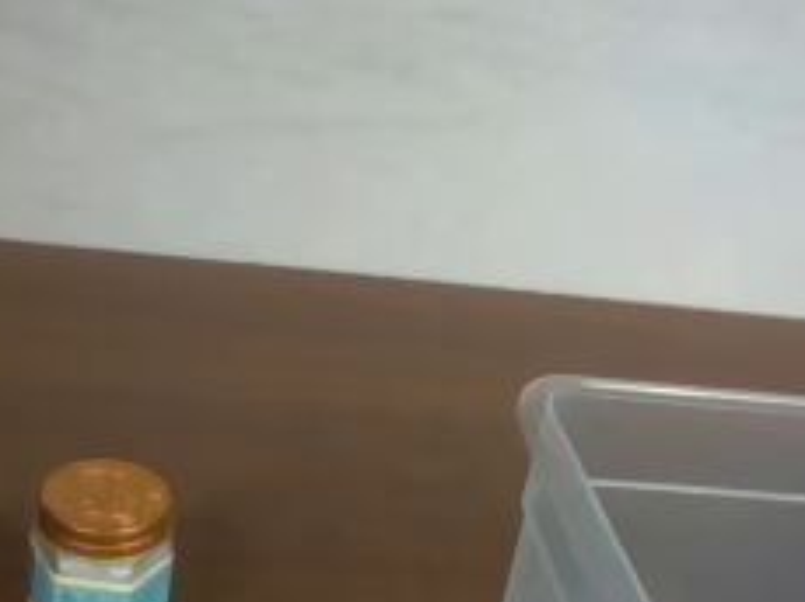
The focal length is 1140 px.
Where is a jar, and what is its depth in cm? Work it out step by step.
Location: (99, 537)
Edge pixels: (35, 553), (168, 561)
Span in pixels = sqrt((168 - 35)^2 + (561 - 553)^2) = 133 px
Real span ≈ 4.0 cm
Distance from the camera = focal length * real span / span in pixels = 1140 * 4.0 / 133 = 34.3 cm
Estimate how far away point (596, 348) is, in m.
0.599
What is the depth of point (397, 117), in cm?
60.4
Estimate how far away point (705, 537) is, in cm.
35.6
